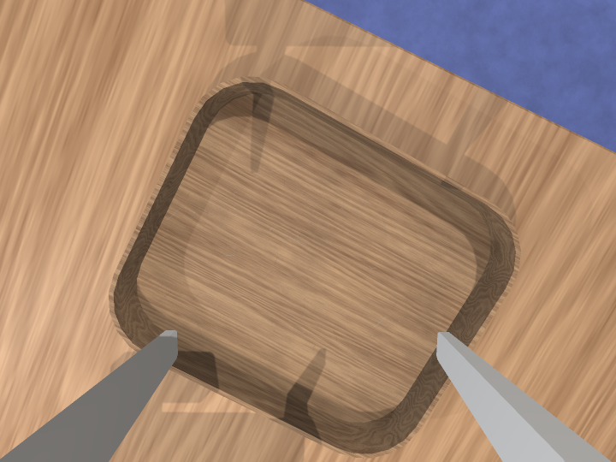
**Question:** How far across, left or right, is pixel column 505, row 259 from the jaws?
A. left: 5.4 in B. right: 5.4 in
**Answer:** B

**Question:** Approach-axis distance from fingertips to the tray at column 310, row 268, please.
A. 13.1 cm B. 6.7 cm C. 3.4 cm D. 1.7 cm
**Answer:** A

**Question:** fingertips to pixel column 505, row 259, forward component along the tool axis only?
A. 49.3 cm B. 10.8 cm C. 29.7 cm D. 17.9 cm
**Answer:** B

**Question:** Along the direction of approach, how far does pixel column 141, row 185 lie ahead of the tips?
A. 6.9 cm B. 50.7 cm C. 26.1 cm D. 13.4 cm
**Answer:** D

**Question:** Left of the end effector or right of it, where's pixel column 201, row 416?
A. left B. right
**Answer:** A

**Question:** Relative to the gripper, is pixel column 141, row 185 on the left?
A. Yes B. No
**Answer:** A

